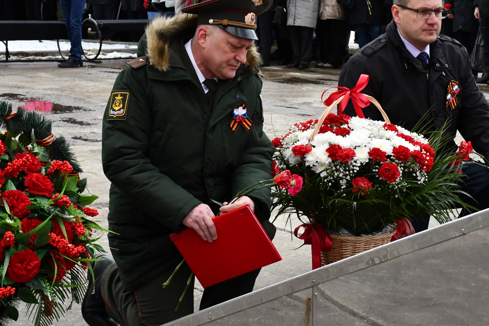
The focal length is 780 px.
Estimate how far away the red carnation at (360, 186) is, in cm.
289.1
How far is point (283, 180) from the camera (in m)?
2.906
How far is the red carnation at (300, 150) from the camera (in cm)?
295.3
